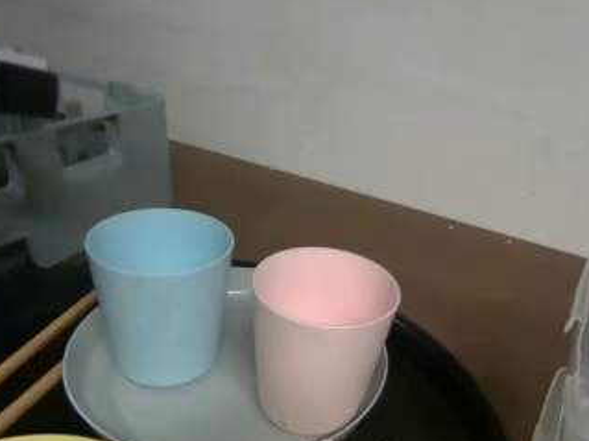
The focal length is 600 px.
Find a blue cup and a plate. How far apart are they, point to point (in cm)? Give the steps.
Blue cup: pixel (159, 248), depth ≈ 35.3 cm
Plate: pixel (196, 425), depth ≈ 32.9 cm
Gap across the image ≈ 10.2 cm
Depth gap = 35.3 - 32.9 = 2.4 cm
Distance = √(gap across the image² + depth gap²) = √(10.2² + 2.4²) = 10.5 cm
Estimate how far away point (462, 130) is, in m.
0.605
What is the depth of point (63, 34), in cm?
73.5
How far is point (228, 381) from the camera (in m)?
0.364
